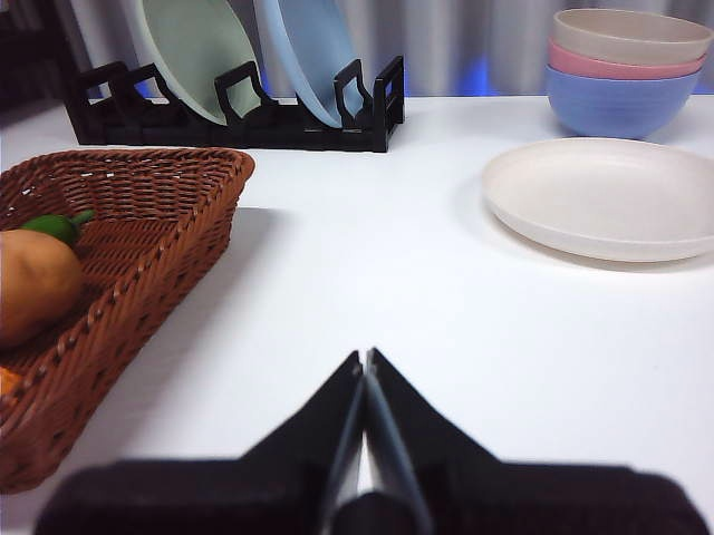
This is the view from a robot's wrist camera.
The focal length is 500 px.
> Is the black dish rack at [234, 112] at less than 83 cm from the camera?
Yes
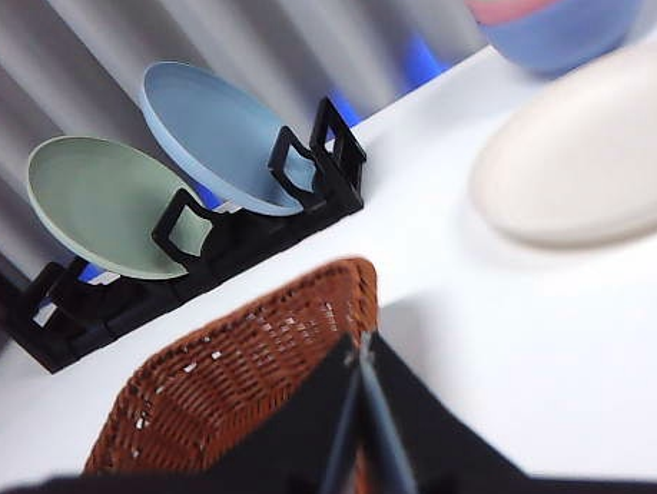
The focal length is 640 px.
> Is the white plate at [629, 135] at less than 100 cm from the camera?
Yes
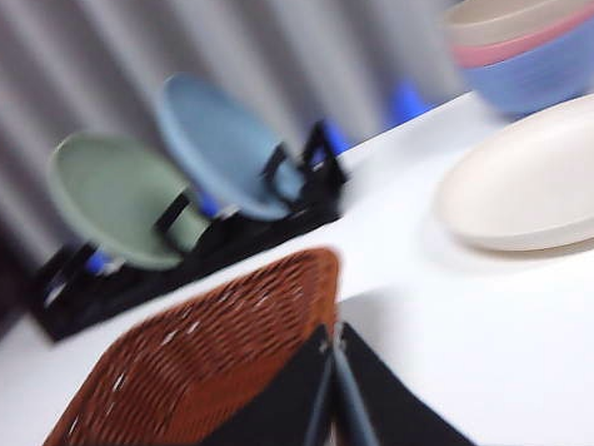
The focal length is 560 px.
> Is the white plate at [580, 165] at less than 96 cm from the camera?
Yes
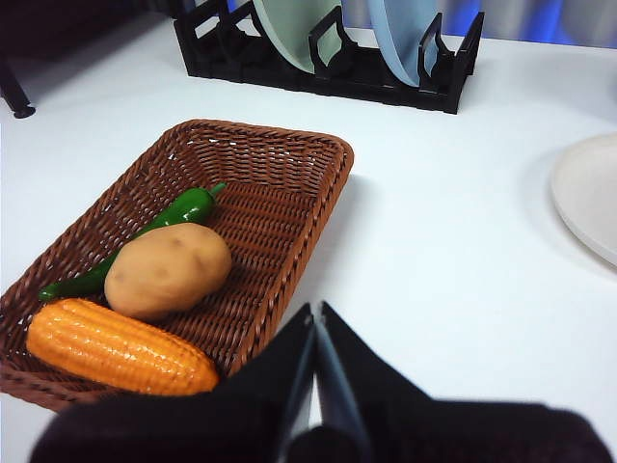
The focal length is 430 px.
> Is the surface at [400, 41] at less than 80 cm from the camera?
Yes
